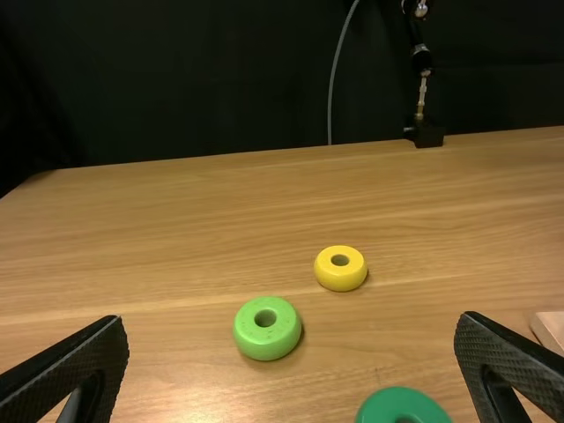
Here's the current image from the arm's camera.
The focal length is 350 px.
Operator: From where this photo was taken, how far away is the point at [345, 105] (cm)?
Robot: 67.8 cm.
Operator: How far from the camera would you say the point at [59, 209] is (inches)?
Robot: 18.7 in.
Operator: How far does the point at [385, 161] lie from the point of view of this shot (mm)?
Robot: 538 mm.
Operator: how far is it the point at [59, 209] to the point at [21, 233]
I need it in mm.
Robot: 59 mm.
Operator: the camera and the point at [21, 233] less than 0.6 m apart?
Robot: Yes.
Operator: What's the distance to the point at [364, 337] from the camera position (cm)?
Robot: 26.5 cm.
